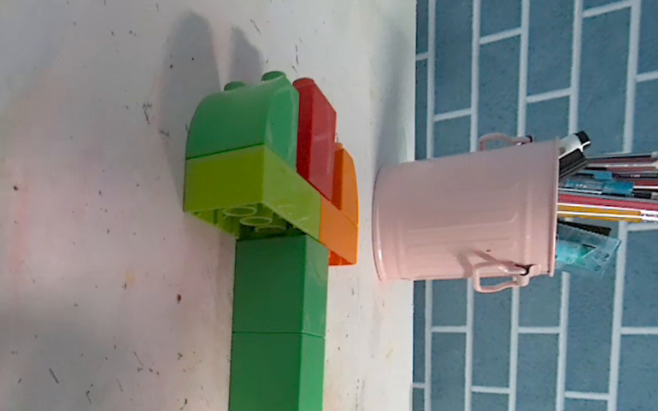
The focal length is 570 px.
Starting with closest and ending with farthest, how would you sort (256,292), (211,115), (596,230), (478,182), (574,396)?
(211,115) → (256,292) → (478,182) → (596,230) → (574,396)

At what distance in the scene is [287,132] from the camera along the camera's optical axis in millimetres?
243

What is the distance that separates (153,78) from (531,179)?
340mm

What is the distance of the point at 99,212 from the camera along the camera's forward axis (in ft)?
0.566

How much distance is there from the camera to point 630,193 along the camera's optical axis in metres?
0.530

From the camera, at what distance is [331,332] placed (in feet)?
1.312

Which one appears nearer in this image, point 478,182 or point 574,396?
point 478,182

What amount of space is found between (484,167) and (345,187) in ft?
0.714

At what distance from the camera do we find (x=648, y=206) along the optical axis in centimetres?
53.0

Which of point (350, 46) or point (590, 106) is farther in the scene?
point (590, 106)

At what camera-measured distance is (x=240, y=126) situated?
22.7 centimetres

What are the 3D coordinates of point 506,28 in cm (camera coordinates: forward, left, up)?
(75.2, -16.2, 15.8)

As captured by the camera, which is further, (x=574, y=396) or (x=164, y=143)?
(x=574, y=396)

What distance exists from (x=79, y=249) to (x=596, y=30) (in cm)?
66.3

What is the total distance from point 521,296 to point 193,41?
570 millimetres

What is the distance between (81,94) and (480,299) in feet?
2.065

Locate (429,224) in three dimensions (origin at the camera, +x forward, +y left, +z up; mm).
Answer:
(506, -70, -18)

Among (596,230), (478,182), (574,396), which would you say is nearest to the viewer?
(478,182)

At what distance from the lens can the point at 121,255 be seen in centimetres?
18.2

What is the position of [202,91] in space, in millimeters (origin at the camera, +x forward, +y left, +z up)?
(244, 51, 43)

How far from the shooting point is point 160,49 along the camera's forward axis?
21.6 centimetres

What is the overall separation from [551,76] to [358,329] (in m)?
0.377

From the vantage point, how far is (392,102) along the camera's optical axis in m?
0.601
